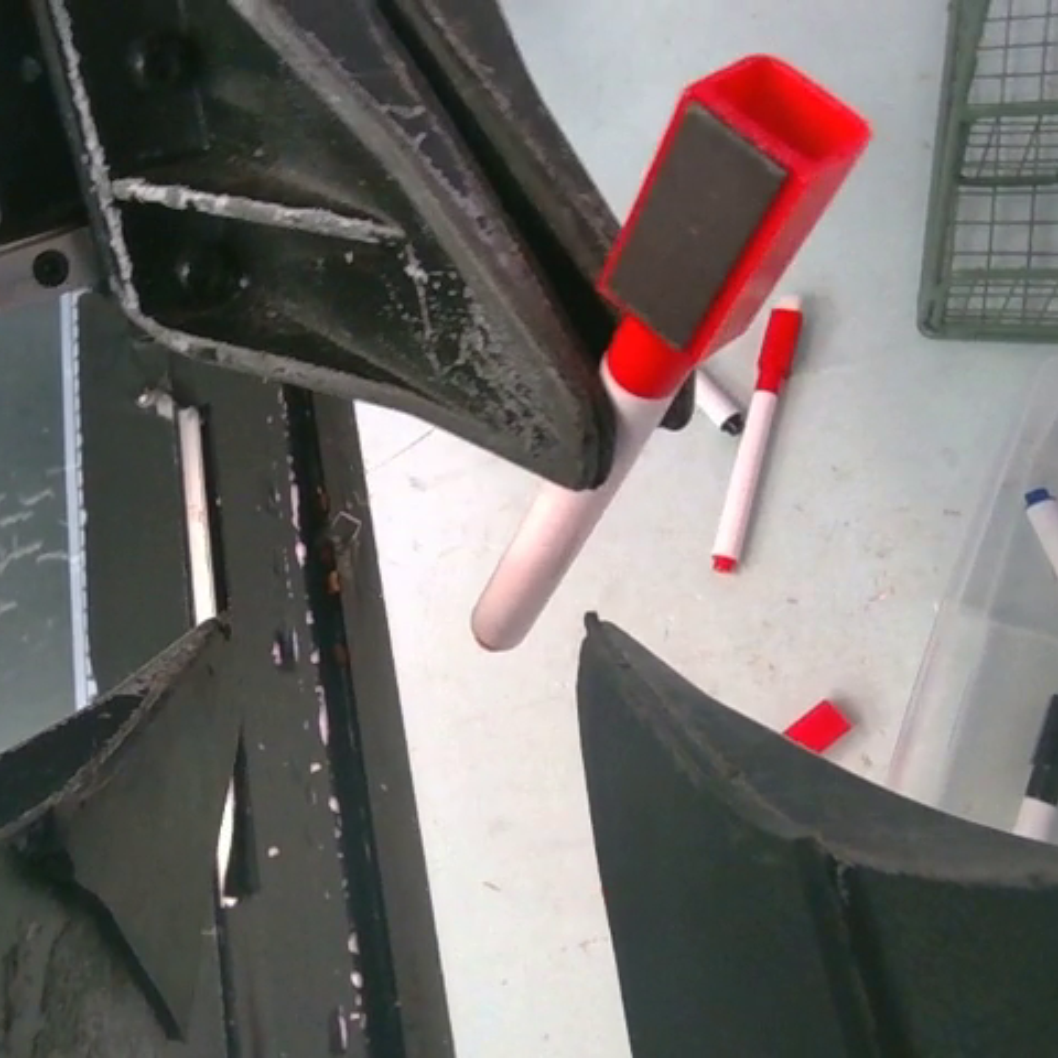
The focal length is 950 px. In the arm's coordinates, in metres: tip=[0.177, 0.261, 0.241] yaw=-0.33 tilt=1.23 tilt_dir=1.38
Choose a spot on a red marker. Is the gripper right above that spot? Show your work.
Red marker: at (763, 142)
Where the gripper would land: (639, 752)
Error right in the image ≈ 0.058 m
Error up in the image ≈ 0.023 m
Image right, in the arm's axes = (cos(yaw), sin(yaw)) = (cos(-0.33), sin(-0.33)) = (0.946, -0.324)
Image up, in the arm's axes = (-sin(yaw), cos(yaw)) = (0.324, 0.946)
Move = error right * image right + error up * image up = 0.058 * (0.946, -0.324) + 0.023 * (0.324, 0.946) = (0.062, 0.003) m
New position = tip + move = (0.177, 0.261) + (0.062, 0.003) = (0.239, 0.264) m
Distance to move = sqrt(0.062^2 + 0.003^2) = 0.062 m
Lined up (within 0.02 m)? 0.062 >= 0.02, so no
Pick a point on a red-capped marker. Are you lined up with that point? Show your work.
Red-capped marker: at (750, 457)
Where the gripper would land: (639, 752)
Error right in the image ≈ 0.051 m
Error up in the image ≈ 0.107 m
Image right, in the arm's axes = (cos(yaw), sin(yaw)) = (cos(-0.33), sin(-0.33)) = (0.946, -0.324)
Image up, in the arm's axes = (-sin(yaw), cos(yaw)) = (0.324, 0.946)
Move = error right * image right + error up * image up = 0.051 * (0.946, -0.324) + 0.107 * (0.324, 0.946) = (0.083, 0.085) m
New position = tip + move = (0.177, 0.261) + (0.083, 0.085) = (0.260, 0.346) m
Distance to move = sqrt(0.083^2 + 0.085^2) = 0.119 m
Lined up (within 0.02 m)? 0.119 >= 0.02, so no
